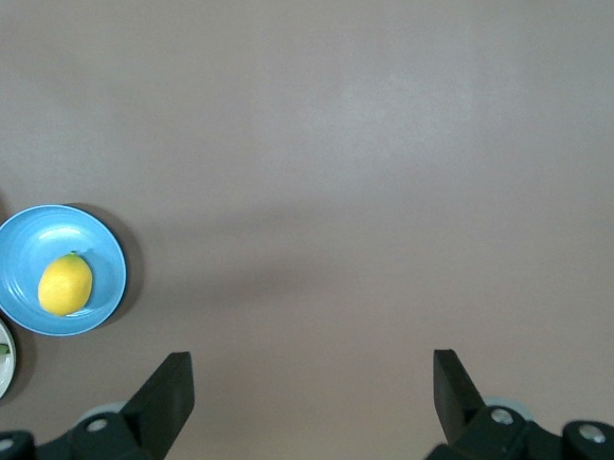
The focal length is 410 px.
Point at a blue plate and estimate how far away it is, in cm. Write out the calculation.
Pixel: (40, 233)
Edge pixels: (62, 205), (62, 335)
Size in the image = 335 - 205 = 130 px
True size ≈ 19.6 cm
Depth = focal length · true size / size in the image = 410 · 19.6 / 130 = 61.8 cm
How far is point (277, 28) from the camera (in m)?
0.595
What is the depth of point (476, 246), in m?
0.640
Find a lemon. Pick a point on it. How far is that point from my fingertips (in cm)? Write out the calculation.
Where the fingertips would meet: pixel (314, 356), depth ≈ 16.4 cm
Lemon: pixel (65, 288), depth ≈ 56.6 cm
Forward = object depth - fingertip depth = 56.6 - 16.4 = 40.2 cm
Right of the fingertips ≈ -37.5 cm
Down from the fingertips ≈ 5.2 cm
Distance = √(forward² + right² + down²) = √(40.2² + (-37.5)² + 5.2²) = 55.2 cm
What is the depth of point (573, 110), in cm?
62.2
